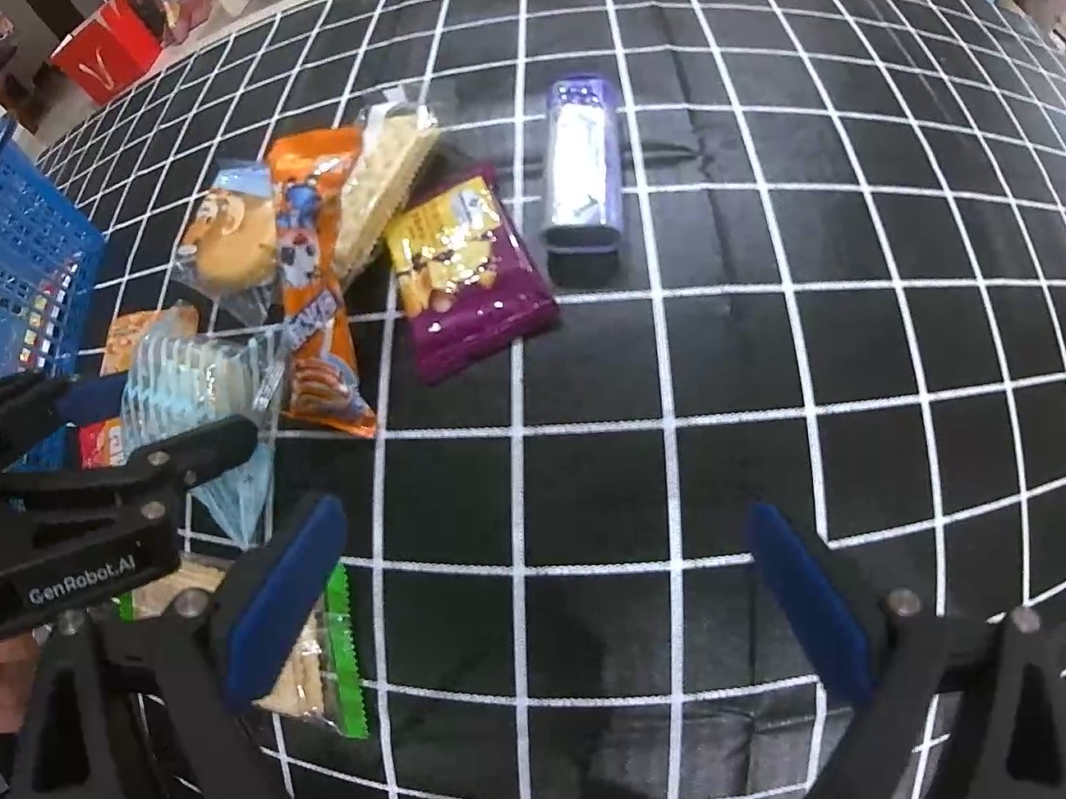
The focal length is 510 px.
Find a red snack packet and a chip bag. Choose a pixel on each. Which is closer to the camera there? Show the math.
Red snack packet: pixel (472, 289), depth ≈ 17.9 cm
Chip bag: pixel (308, 163), depth ≈ 15.2 cm
Depths: 15.2 < 17.9
Closer to the camera: chip bag
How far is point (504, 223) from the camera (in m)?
0.19
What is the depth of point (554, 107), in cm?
19.2
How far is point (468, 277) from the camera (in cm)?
18.1
